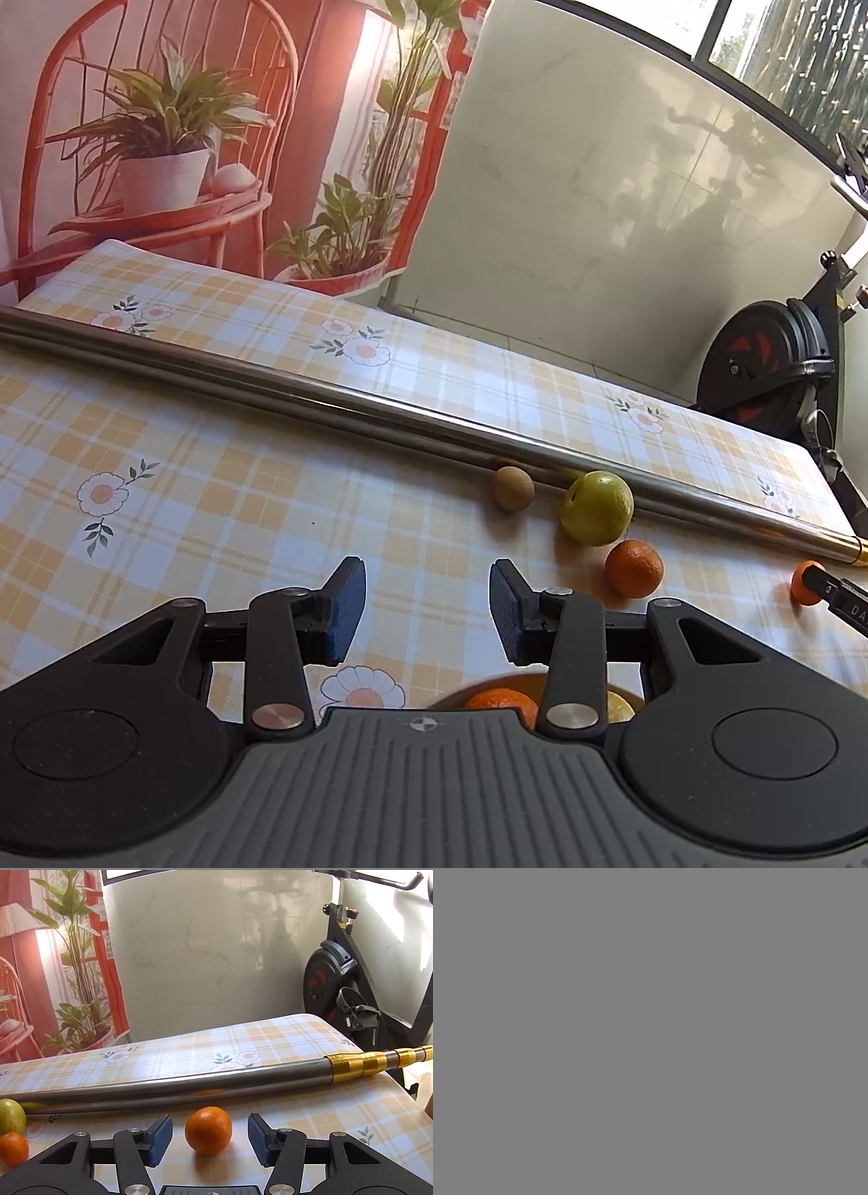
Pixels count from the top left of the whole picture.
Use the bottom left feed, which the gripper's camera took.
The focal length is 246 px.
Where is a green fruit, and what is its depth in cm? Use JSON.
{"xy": [7, 1116], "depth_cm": 18.8}
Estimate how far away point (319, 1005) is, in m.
1.008
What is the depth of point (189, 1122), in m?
0.182
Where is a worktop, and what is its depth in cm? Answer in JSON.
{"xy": [369, 1127], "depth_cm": 17.6}
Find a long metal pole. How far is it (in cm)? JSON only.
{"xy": [189, 1086], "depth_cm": 22.5}
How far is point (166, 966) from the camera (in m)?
1.199
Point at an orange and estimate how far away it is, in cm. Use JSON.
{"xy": [208, 1130], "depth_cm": 17.0}
